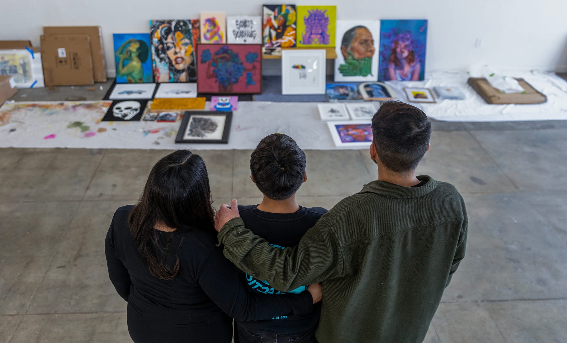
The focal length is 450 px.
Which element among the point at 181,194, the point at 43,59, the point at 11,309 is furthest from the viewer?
the point at 43,59

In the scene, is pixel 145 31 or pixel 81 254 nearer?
pixel 81 254

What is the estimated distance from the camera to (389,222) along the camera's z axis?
4.31ft

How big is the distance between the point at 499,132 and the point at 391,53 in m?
1.73

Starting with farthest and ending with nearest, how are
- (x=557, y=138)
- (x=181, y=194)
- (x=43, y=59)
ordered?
(x=43, y=59) → (x=557, y=138) → (x=181, y=194)

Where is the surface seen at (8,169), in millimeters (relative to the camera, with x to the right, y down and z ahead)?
(-2340, -13, 3791)

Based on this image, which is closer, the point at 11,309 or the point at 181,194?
the point at 181,194

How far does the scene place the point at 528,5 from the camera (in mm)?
5602

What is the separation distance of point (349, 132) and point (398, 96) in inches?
45.4

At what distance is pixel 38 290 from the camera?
2.66 meters

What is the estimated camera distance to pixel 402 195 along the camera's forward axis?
4.34ft

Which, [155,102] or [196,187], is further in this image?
[155,102]

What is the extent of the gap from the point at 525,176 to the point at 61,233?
374cm

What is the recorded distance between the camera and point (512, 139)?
4461 millimetres

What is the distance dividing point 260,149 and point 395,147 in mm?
423

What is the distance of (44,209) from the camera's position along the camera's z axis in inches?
131

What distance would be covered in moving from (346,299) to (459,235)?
0.41 m

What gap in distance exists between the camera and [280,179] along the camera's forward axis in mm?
1405

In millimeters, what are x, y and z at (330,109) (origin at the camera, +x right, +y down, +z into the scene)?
(515, -684, 4926)

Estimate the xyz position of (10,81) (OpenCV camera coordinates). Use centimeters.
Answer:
(-311, -102, 507)

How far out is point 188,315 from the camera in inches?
60.0

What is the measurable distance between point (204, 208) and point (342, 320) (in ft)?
1.89

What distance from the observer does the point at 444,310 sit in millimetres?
2621
